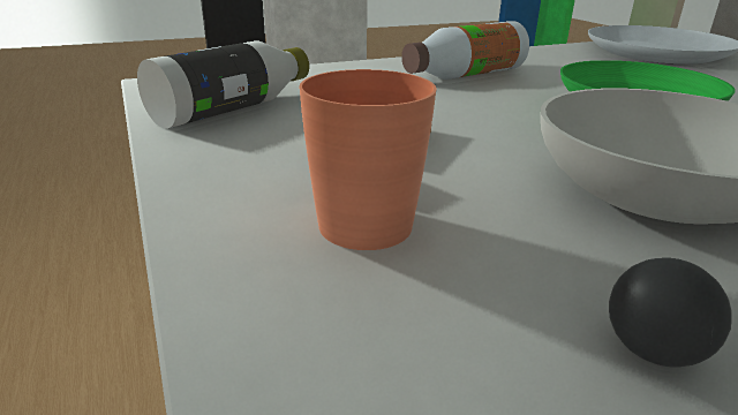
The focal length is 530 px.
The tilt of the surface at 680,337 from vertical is 11°.
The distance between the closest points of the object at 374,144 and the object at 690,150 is 79 mm.
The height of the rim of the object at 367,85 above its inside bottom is 70 mm.
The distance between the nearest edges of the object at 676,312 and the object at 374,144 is 99 mm.
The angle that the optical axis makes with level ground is 28°.
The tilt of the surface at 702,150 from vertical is 49°.
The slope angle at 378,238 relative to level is 83°.
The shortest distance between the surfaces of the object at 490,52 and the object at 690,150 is 192 mm.
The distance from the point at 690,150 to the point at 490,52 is 254 mm.
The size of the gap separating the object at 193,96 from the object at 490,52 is 105 mm.
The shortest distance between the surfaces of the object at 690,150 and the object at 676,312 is 62 mm.
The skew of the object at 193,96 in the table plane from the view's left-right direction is 50°.
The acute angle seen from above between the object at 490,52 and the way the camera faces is 56°.
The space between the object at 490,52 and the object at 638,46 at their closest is 157 mm.
